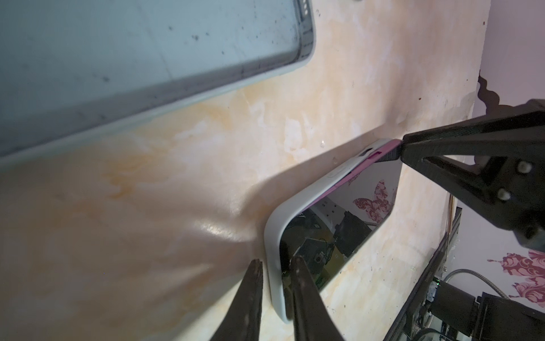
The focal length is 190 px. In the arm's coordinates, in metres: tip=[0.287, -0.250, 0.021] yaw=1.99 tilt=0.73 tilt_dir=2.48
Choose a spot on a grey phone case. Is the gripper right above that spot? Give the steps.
Grey phone case: pixel (274, 230)
Going straight down, the gripper lands at: (273, 271)
Offset right in the picture ≈ 0.001 m
Offset up in the picture ≈ 0.019 m
Picture right, in the arm's axes = (cos(yaw), sin(yaw)) = (cos(1.99), sin(1.99)) = (-0.407, 0.913)
Picture up, in the arm's axes = (-sin(yaw), cos(yaw)) = (-0.913, -0.407)
Move = offset right × picture right + offset up × picture up = 0.001 × (-0.407, 0.913) + 0.019 × (-0.913, -0.407) = (-0.018, -0.007) m
Target = tip + move = (0.287, -0.250) + (-0.018, -0.007) = (0.269, -0.257) m
Length of the move = √((-0.018)² + (-0.007)²) = 0.019 m
Lined up (within 0.02 m)? 0.019 < 0.02, so yes
